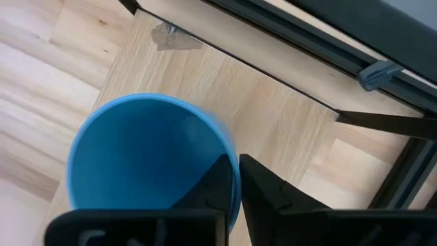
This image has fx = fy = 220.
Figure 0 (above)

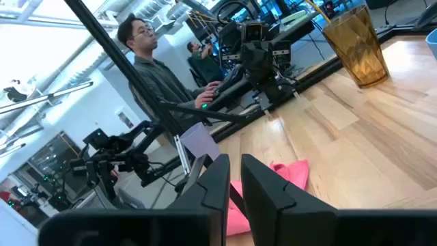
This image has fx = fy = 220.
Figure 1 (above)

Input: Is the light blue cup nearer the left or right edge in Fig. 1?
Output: right
